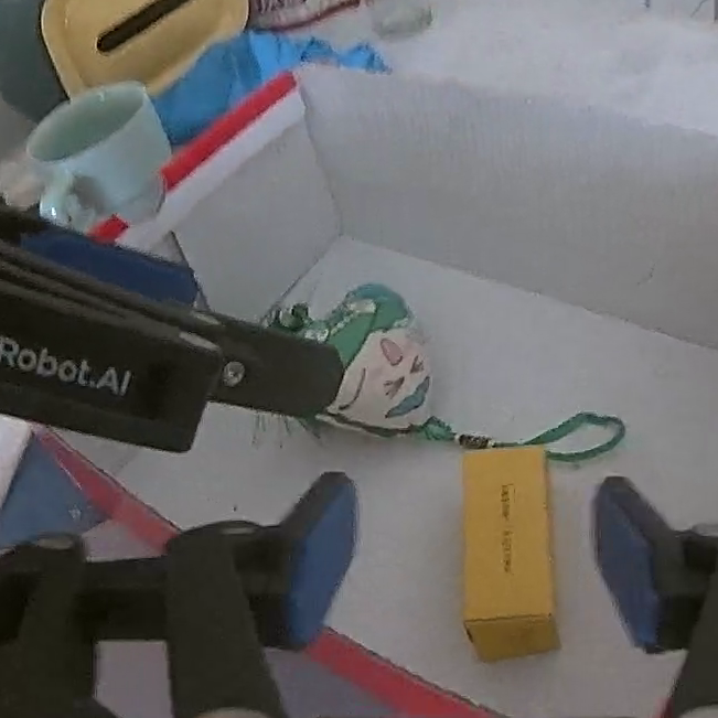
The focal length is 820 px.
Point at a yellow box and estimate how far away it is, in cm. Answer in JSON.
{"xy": [511, 612], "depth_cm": 25.8}
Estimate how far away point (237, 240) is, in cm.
38.7
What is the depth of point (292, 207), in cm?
41.8
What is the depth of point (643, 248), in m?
0.347
